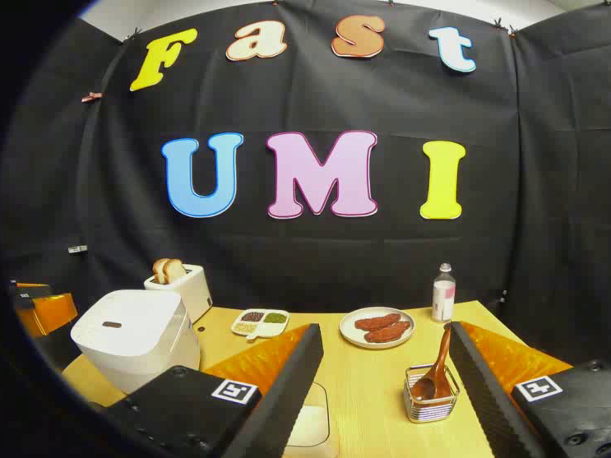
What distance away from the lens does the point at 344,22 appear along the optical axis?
73.0cm

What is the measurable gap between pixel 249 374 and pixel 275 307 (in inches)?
35.05

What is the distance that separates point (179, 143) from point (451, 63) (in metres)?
1.09

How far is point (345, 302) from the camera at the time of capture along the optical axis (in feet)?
2.98

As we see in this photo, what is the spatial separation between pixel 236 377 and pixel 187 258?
93.8cm

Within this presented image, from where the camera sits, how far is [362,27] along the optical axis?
731 millimetres

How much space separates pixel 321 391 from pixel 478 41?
4.991 feet

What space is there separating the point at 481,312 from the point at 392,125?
76.5 cm

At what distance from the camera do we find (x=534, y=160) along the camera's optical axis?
0.72 metres

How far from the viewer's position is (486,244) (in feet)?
2.83

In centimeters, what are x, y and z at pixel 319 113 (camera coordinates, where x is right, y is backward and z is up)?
(2.6, -80.7, 42.8)

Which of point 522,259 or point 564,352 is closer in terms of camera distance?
point 564,352

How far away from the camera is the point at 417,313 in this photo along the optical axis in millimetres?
727

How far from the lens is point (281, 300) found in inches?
36.66

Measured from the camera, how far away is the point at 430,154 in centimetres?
81.5

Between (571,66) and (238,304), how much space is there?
5.498ft

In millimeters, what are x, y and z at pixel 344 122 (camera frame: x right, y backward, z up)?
(114, -808, 396)

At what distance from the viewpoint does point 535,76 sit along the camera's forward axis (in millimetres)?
606

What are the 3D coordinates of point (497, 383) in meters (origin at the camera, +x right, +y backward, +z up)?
(0.062, -0.062, -0.068)
